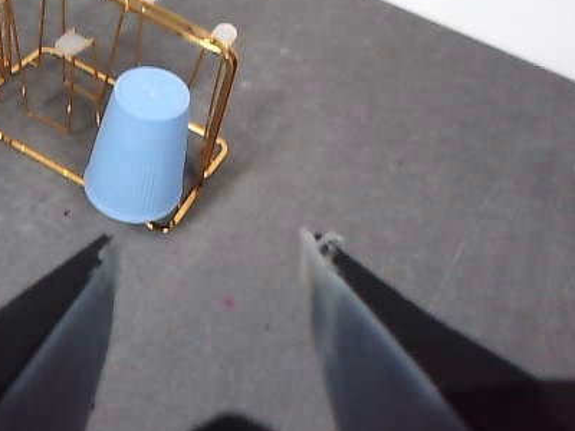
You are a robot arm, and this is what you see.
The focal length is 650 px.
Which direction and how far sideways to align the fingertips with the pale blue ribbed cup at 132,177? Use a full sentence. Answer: Laterally, the pale blue ribbed cup at 132,177 lies away from the gripper tips by 2.6 inches left.
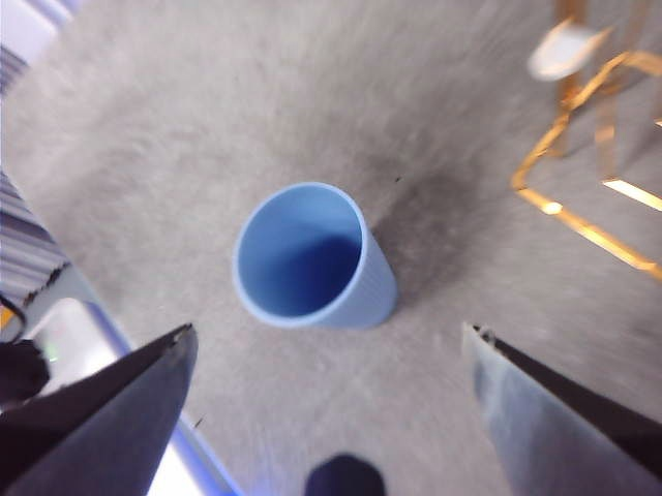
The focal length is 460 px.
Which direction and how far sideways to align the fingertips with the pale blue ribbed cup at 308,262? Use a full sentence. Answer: Laterally, the pale blue ribbed cup at 308,262 lies away from the gripper tips by 0.8 inches left.
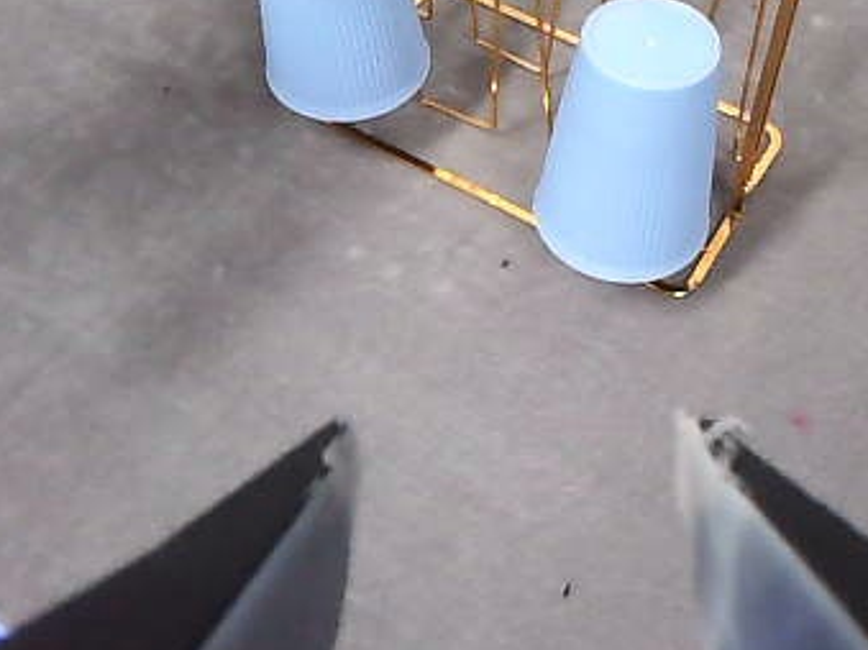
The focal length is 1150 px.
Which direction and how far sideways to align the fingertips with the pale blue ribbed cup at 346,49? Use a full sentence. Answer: Laterally, the pale blue ribbed cup at 346,49 lies away from the gripper tips by 3.4 inches left.
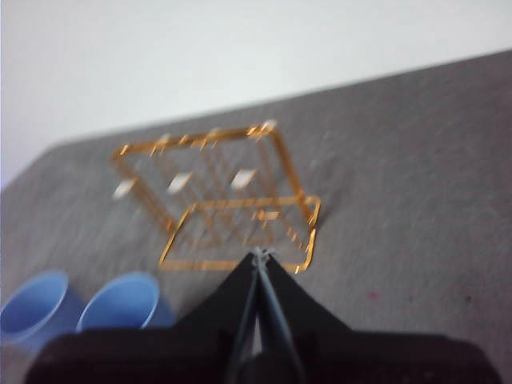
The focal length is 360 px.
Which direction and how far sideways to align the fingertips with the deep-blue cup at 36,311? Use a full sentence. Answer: Laterally, the deep-blue cup at 36,311 lies away from the gripper tips by 10.6 inches left.
